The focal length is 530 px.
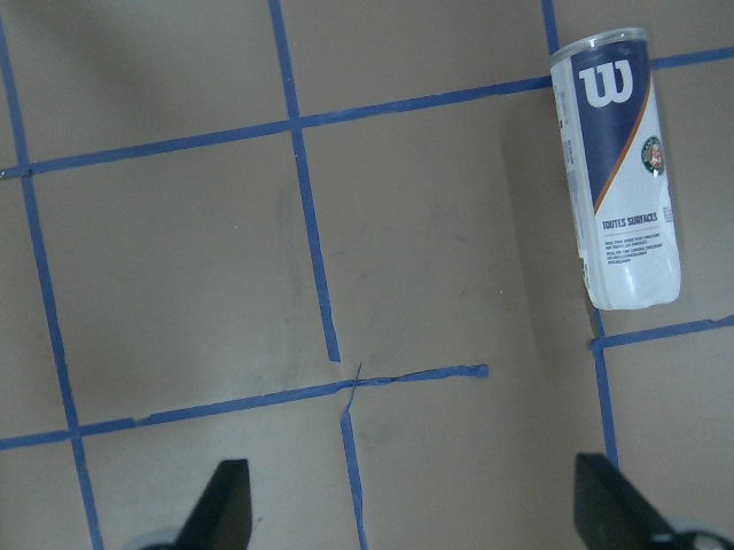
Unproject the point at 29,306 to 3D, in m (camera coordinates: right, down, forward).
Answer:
(-0.306, 0.028, 0.478)

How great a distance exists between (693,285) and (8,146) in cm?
62.9

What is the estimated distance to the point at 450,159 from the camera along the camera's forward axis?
47.8 centimetres

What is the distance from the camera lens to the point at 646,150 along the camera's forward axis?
410 mm

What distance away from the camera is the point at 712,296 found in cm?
49.0

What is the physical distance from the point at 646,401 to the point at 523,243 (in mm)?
188

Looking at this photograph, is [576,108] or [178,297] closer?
[576,108]

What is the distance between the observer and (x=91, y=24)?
46.4cm

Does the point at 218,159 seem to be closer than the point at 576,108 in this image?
No

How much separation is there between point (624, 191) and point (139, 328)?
42.6cm

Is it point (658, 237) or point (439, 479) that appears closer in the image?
point (658, 237)

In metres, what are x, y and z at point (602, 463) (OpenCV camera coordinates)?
(0.060, 0.048, 0.136)

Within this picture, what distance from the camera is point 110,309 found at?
0.480 m

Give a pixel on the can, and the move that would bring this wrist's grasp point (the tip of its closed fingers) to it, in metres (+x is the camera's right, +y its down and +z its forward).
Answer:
[614,172], offset (0.178, -0.137, 0.254)

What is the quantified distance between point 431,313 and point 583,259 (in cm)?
13.7

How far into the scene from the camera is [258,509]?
0.495m

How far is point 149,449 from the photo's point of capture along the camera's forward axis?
1.605ft

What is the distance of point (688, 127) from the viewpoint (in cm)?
47.9
